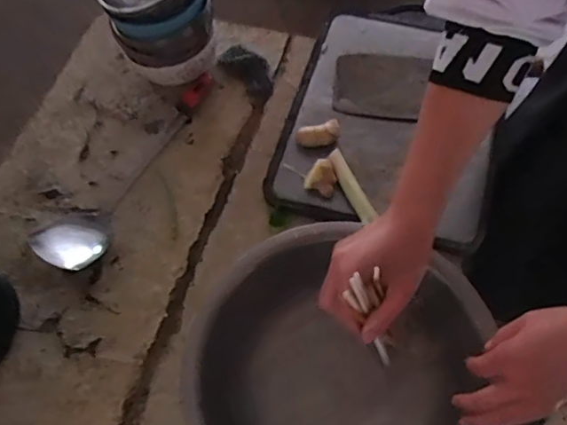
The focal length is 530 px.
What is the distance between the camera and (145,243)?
0.727 m

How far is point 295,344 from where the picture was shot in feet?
2.028

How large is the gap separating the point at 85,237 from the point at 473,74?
0.519 metres

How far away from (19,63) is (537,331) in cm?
210.5

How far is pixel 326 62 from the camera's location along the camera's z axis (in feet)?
2.734

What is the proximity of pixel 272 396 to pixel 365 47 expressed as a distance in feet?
1.789

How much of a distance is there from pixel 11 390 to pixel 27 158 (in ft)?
1.119

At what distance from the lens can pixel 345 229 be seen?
24.14 inches

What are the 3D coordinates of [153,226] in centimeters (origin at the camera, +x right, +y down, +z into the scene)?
(-17.9, 2.0, 74.2)

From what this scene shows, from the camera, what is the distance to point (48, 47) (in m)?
2.118

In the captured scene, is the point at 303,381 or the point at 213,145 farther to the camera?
the point at 213,145

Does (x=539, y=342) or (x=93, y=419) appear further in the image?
(x=93, y=419)

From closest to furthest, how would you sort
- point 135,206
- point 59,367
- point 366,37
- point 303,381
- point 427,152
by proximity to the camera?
point 427,152, point 303,381, point 59,367, point 135,206, point 366,37

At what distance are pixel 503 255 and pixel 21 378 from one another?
0.619m

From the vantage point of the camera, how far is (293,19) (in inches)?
67.14

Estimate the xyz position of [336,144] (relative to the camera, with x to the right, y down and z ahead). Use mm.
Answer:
(77, -98, 760)

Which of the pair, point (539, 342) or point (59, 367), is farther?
point (59, 367)

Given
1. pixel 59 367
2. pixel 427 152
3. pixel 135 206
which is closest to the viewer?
pixel 427 152

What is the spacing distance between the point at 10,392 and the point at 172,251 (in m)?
0.252

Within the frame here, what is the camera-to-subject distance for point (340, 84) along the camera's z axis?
0.807m

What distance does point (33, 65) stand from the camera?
202.7 cm

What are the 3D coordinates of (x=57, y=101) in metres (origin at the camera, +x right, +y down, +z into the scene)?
(-0.363, -0.178, 0.869)

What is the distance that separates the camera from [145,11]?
0.705 m
